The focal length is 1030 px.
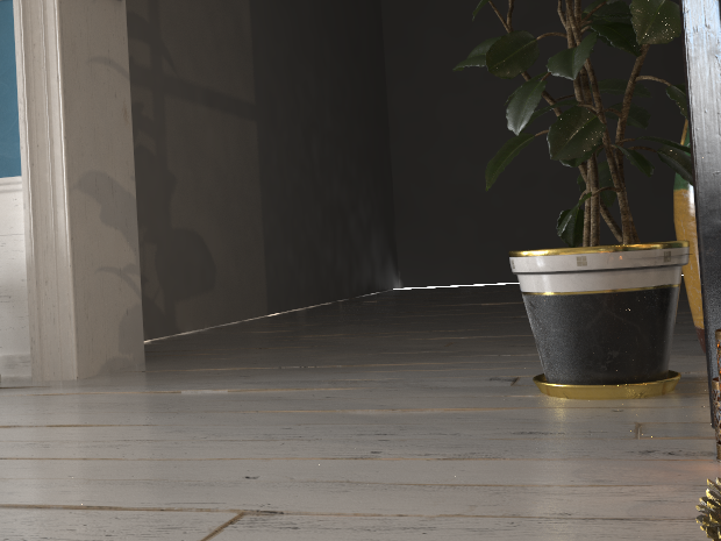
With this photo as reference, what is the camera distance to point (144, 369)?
122 inches

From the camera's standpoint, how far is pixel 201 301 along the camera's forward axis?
484cm

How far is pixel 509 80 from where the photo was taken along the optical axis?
8549 mm

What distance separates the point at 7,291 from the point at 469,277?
603 centimetres

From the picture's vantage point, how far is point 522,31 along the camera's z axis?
7.08ft

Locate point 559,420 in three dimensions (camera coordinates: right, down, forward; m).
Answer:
(0.35, 0.26, 1.83)

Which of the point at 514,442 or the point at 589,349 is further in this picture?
the point at 589,349

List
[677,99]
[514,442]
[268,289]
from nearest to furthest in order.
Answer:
[514,442]
[677,99]
[268,289]

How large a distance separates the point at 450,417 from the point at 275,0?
463 centimetres

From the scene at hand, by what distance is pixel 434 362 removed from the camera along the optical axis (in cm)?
284

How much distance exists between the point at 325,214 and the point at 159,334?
2.62 metres

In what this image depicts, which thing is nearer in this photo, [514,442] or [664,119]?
[514,442]

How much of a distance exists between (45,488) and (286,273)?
459 cm

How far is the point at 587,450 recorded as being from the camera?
1.54 meters

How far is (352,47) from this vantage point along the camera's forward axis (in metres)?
7.81

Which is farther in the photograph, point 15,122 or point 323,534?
point 15,122

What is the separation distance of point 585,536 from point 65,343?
2.11 m

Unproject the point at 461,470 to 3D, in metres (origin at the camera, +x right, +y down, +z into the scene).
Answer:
(0.14, 0.28, 1.45)

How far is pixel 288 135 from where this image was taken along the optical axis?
6216 millimetres

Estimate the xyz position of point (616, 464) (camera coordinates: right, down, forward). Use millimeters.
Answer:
(348, 263, 1436)

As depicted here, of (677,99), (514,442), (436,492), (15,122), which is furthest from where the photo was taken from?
(15,122)

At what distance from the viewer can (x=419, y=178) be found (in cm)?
877

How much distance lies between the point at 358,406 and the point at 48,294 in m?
1.23
